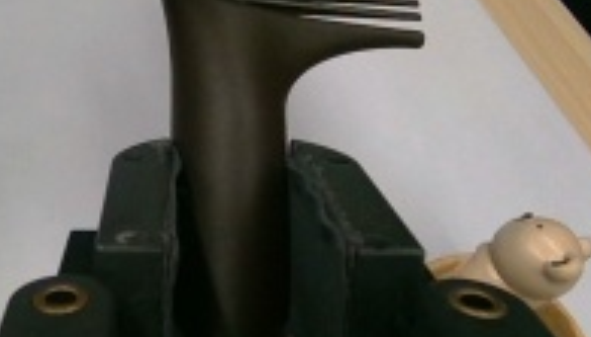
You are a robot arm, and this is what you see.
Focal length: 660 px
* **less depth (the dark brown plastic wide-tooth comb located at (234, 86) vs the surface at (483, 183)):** the dark brown plastic wide-tooth comb located at (234, 86)
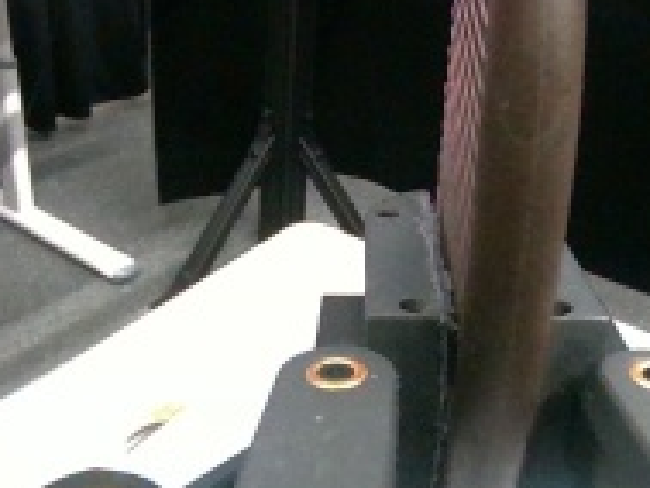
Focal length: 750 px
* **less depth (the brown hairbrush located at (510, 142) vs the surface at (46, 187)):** the brown hairbrush located at (510, 142)
